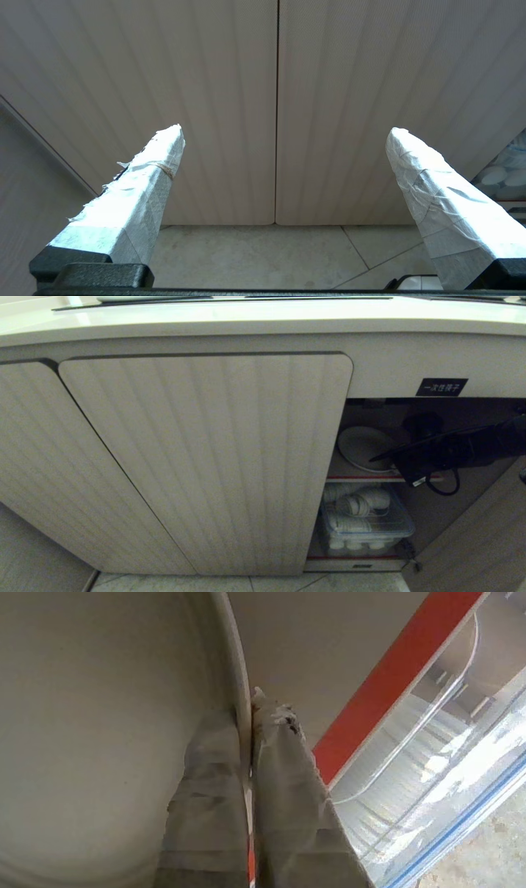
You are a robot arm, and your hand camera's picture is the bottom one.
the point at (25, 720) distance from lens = 18.2 cm.
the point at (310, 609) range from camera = 12.8 cm.
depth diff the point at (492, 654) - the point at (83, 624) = 15.1 cm.
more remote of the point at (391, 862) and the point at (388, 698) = The point at (391, 862).
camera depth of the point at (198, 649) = 14.2 cm.
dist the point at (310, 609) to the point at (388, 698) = 3.1 cm.
